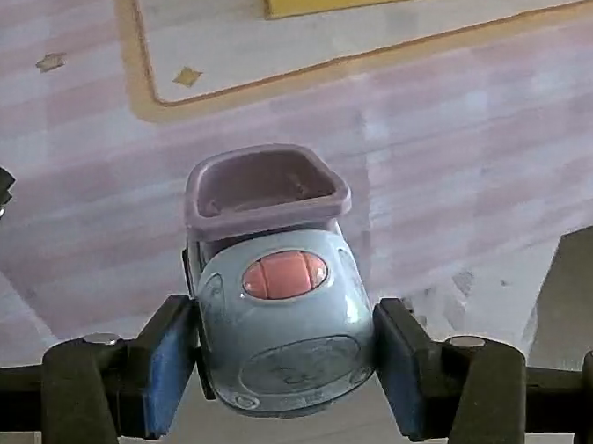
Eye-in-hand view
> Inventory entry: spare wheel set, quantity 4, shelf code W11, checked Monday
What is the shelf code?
Shelf code W11
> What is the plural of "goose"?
The plural of "goose" is "geese".
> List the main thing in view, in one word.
Toy
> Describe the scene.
A black gripper holds a light blue toy vehicle with a purple open back and a pinkish-orange panel. Behind it is a pink and white checked tablecloth with a tan printed border. Part of a yellow object shows at the top edge.
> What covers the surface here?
It is covered by a pink and white checked cloth with a printed tan border.
> Please tell me how long the little blue toy car at <281, 319> is. In inches, please. No need to be exact.
~2 inches.
